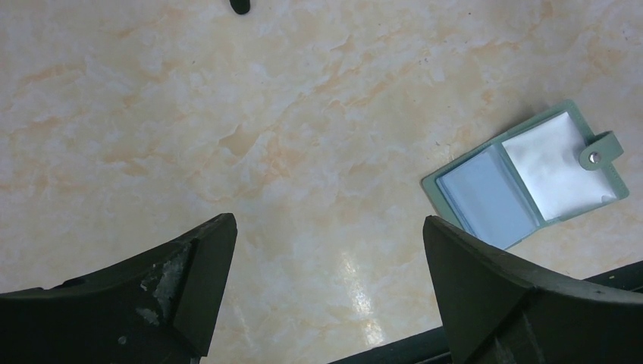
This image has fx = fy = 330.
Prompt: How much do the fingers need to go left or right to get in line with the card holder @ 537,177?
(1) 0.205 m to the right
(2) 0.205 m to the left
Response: (1)

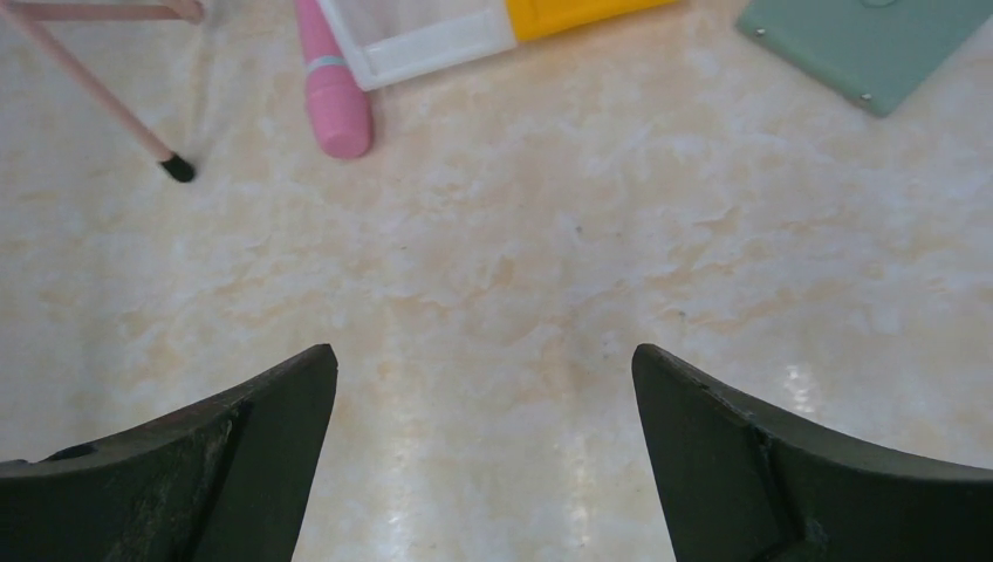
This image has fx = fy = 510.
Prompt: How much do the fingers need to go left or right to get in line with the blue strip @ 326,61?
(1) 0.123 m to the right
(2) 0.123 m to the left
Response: (2)

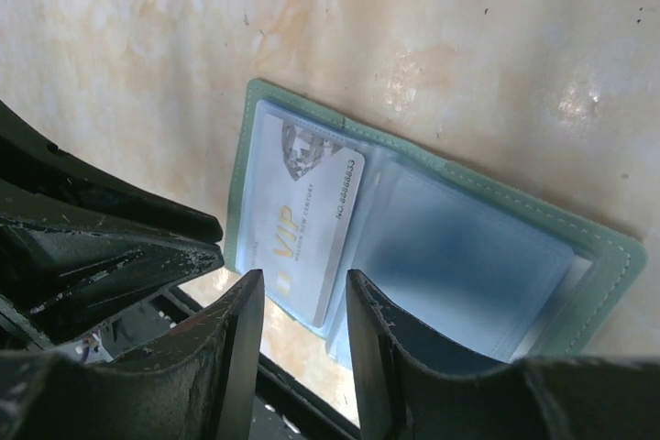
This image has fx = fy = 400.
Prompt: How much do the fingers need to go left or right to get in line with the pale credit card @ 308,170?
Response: 0.001 m to the right

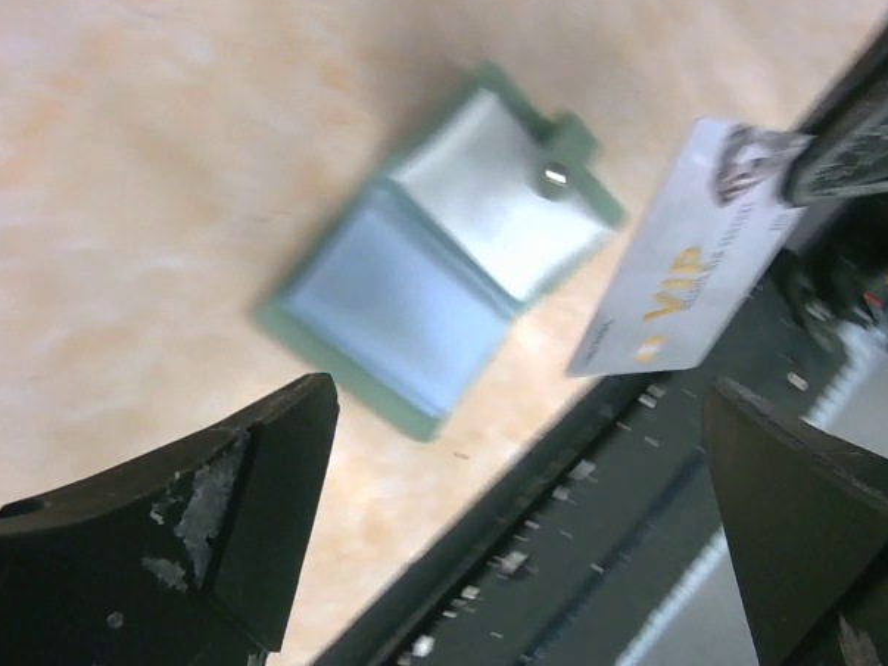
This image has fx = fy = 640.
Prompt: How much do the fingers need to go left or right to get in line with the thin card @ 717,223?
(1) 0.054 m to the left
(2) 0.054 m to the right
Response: (2)

